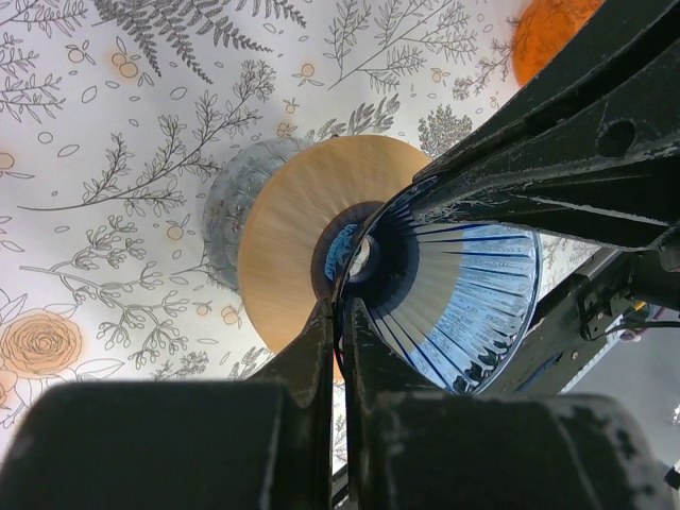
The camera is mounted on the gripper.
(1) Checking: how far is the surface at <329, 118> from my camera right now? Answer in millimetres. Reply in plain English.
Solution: Along the camera's viewing axis, the surface at <329, 118> is 286 mm out.
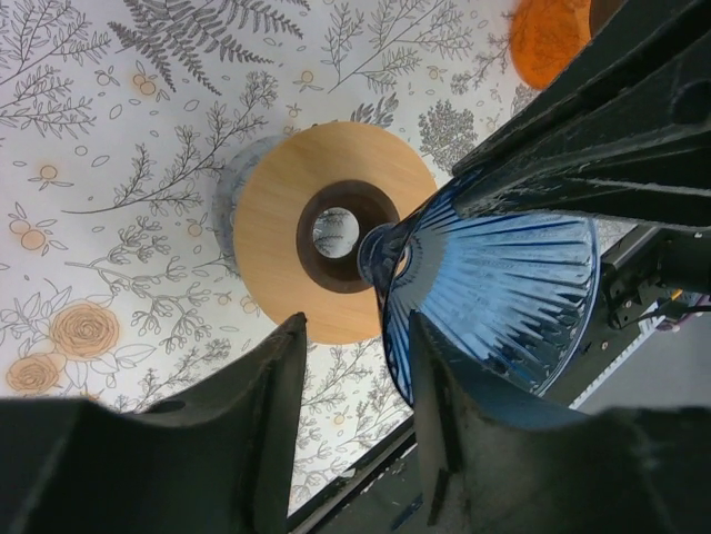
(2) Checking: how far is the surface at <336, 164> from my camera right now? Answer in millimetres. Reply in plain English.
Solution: Along the camera's viewing axis, the surface at <336, 164> is 223 mm out.
